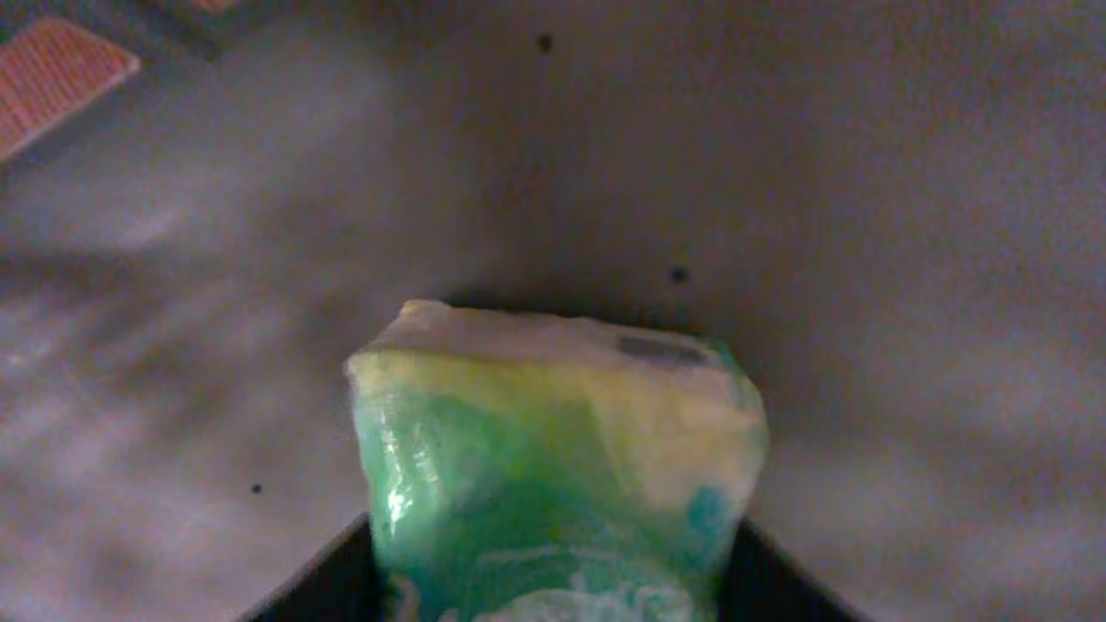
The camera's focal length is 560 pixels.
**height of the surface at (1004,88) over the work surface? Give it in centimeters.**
0.0 cm

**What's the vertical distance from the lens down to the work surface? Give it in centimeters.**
8.9 cm

